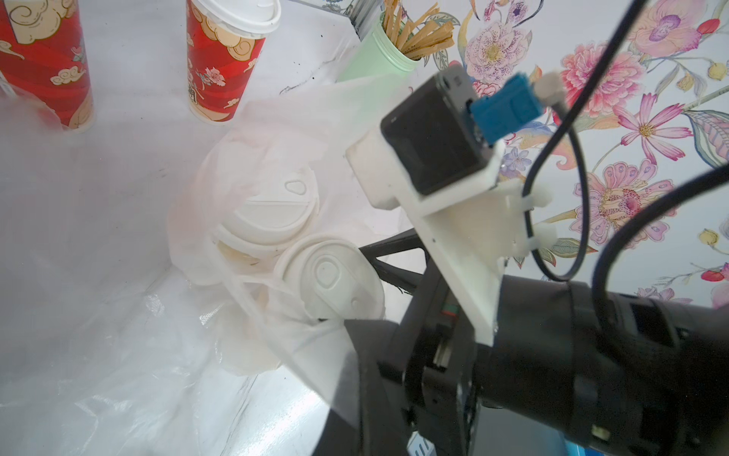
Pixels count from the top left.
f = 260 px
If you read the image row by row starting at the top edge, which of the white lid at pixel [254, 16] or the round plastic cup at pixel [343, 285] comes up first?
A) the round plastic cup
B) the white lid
B
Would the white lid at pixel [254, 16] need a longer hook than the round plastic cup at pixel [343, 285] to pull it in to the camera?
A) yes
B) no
A
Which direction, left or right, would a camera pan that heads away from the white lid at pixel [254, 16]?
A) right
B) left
A
